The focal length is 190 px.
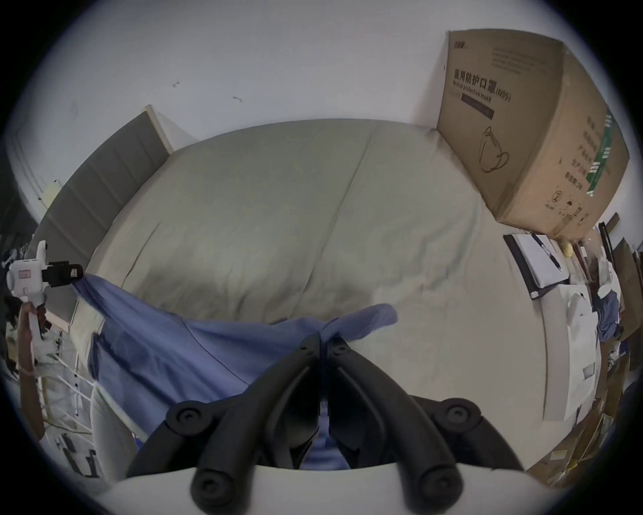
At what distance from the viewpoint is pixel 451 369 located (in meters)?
0.199

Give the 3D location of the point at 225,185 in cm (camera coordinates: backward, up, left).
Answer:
(-46.8, 20.4, 26.8)

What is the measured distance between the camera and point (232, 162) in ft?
1.787

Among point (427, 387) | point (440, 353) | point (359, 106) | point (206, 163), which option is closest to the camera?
point (427, 387)

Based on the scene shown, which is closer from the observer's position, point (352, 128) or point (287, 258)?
point (287, 258)

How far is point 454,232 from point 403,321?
0.219m

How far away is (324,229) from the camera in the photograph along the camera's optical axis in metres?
0.345

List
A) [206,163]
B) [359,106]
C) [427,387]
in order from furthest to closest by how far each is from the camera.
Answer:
1. [359,106]
2. [206,163]
3. [427,387]

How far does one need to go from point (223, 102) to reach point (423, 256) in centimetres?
104.9

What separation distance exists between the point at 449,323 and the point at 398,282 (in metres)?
0.105

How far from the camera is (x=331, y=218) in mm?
358

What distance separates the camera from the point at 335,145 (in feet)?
1.724

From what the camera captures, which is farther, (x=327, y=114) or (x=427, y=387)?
(x=327, y=114)

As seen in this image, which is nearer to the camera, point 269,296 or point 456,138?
point 269,296

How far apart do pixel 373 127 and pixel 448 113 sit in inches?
12.99

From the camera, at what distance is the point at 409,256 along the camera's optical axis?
300 mm

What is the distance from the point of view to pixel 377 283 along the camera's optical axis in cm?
28.1

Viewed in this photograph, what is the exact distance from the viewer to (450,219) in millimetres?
337

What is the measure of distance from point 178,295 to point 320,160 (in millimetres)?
473

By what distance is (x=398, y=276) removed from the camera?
28.4 cm

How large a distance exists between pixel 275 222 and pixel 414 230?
0.270 metres

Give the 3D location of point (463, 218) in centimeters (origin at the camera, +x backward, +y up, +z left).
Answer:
(-33.7, 8.7, -31.3)

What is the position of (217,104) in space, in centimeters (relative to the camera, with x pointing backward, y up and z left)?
(-64.5, 75.5, 51.0)
